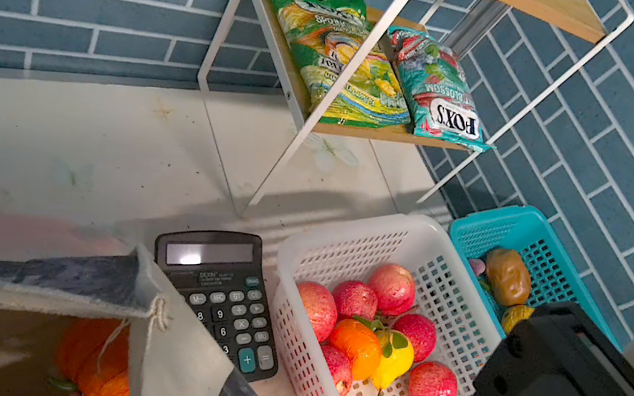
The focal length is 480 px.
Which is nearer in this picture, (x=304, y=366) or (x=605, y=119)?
(x=304, y=366)

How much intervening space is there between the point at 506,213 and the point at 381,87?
1.035ft

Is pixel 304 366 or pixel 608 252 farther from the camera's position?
pixel 608 252

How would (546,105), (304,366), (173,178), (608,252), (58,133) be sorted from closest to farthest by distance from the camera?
(304,366) < (58,133) < (173,178) < (608,252) < (546,105)

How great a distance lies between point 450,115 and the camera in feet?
1.925

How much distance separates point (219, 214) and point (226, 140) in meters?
0.111

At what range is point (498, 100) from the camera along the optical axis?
0.842 m

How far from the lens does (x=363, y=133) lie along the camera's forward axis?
524 millimetres

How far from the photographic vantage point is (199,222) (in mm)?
549

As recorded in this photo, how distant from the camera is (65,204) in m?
0.476

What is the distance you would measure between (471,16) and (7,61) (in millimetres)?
681

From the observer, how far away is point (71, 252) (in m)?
0.453

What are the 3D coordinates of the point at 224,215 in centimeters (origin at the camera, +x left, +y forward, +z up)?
(11.2, 57.4, -2.3)

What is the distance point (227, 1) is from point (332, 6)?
0.127m

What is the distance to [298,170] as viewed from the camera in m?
0.684

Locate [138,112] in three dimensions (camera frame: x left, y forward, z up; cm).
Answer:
(21.5, 58.5, 9.1)

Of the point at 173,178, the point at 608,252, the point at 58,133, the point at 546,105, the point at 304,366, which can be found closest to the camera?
the point at 304,366

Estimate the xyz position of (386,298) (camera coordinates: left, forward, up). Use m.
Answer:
(-0.082, 0.567, -0.116)

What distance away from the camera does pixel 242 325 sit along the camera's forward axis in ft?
1.569

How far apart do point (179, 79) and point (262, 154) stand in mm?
145

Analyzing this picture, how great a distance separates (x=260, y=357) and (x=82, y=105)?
0.330 m

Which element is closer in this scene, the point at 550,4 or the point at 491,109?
the point at 550,4

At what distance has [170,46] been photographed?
0.615 metres
